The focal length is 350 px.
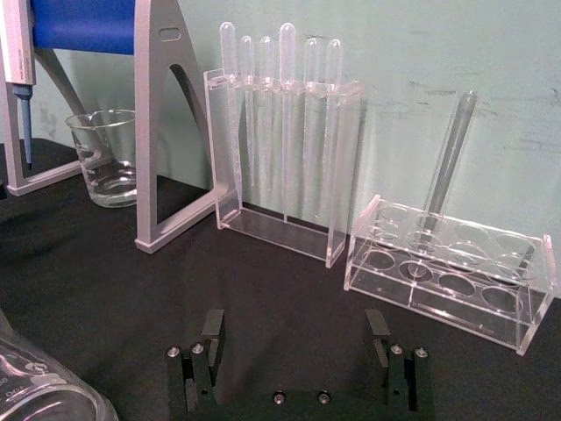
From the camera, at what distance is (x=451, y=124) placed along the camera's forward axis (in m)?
0.315

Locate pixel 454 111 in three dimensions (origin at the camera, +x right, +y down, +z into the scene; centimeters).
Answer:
(15.9, -8.9, 30.9)

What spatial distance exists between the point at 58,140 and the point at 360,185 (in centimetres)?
63.7

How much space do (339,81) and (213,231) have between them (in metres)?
0.232

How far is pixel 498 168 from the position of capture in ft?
1.018

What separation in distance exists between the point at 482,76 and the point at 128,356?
37.1 cm

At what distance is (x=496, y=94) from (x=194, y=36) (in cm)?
33.7

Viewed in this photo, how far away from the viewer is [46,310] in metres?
0.318

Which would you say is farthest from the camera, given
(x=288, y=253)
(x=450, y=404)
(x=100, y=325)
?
(x=288, y=253)

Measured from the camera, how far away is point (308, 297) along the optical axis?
0.332 meters

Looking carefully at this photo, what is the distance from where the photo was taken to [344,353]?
10.95 inches

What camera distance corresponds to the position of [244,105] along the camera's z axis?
0.408m

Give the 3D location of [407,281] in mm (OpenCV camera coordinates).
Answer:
(126, 69, 337)

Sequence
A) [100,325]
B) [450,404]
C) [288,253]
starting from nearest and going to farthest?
[450,404] → [100,325] → [288,253]

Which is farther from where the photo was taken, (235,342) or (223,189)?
(223,189)

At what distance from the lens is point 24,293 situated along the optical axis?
336mm

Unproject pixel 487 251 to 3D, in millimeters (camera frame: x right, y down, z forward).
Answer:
(205, 40, 335)

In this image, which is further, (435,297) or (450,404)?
(435,297)

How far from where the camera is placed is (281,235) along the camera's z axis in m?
0.416

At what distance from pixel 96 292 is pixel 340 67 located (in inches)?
12.30

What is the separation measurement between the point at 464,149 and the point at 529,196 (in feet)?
0.229

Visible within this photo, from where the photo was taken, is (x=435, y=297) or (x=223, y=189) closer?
(x=435, y=297)

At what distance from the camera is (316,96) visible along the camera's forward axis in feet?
1.022
